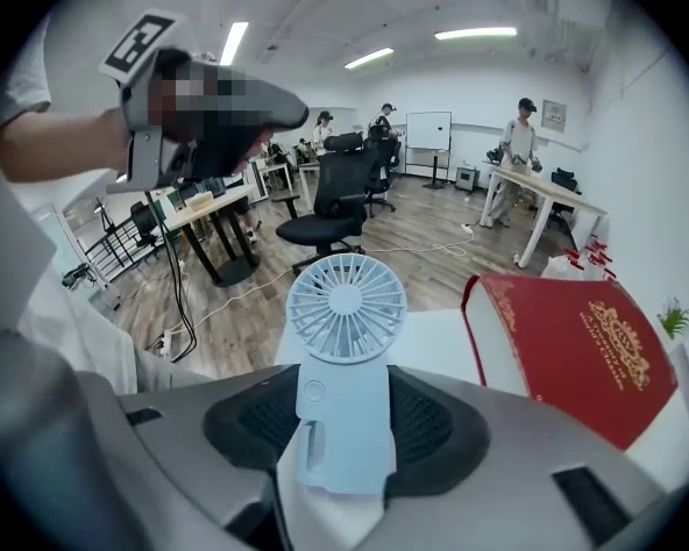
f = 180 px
<question>If you measured from the camera, would the spot at pixel 363,122 or the spot at pixel 412,192 be closer? Use a full sentence.</question>
<answer>The spot at pixel 363,122 and the spot at pixel 412,192 differ in depth, and the closer of them is the spot at pixel 412,192.</answer>
<question>Camera-wise, the spot at pixel 325,157 or the spot at pixel 424,194, which is closer? Use a full sentence.</question>
<answer>Weighing the spot at pixel 325,157 against the spot at pixel 424,194 for camera distance, the nearer is the spot at pixel 325,157.</answer>
<question>At what distance from the camera does the spot at pixel 393,212 appear? Use centimeters. Use a full sentence.</question>
<answer>Looking through the camera, the spot at pixel 393,212 is about 247 centimetres away.</answer>
